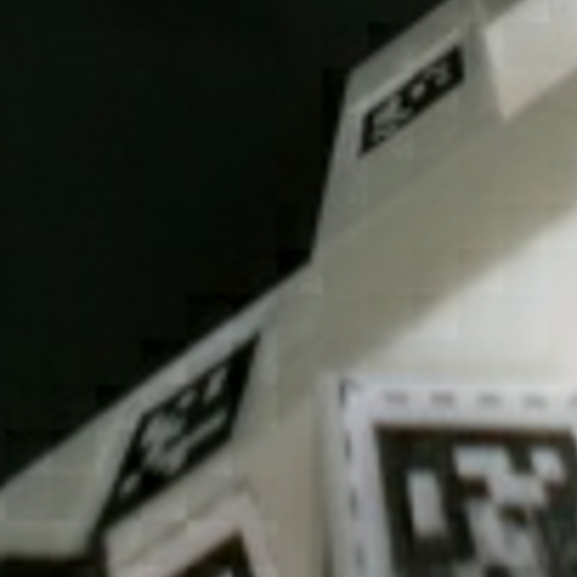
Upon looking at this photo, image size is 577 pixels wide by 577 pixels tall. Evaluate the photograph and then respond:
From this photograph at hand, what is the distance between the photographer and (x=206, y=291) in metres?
0.21

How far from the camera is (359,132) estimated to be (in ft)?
0.54

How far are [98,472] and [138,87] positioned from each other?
0.293 feet

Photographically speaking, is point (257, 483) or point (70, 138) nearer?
point (257, 483)

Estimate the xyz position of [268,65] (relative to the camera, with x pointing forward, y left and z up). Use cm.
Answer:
(19.9, 0.5, 2.8)

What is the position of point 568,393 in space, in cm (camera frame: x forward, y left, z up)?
(9.0, -2.8, -0.6)

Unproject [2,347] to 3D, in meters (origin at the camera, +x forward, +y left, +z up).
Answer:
(0.221, 0.067, -0.007)

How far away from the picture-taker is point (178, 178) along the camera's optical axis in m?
0.21

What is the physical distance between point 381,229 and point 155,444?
34 mm

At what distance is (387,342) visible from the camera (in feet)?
0.33

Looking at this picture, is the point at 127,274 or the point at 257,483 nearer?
the point at 257,483

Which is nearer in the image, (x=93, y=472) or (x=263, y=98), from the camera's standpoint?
(x=93, y=472)

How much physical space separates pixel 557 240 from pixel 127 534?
54 millimetres

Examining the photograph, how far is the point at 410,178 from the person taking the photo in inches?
5.15

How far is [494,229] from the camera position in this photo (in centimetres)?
10.1

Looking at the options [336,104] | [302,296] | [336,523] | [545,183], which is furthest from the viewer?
[336,104]

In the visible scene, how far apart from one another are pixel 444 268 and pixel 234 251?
0.363 ft

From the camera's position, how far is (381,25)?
0.19 meters

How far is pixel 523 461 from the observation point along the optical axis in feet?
0.27

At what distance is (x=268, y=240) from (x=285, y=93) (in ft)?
0.07

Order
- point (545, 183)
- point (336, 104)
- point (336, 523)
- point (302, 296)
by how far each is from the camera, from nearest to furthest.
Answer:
1. point (336, 523)
2. point (545, 183)
3. point (302, 296)
4. point (336, 104)

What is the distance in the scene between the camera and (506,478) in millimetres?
80
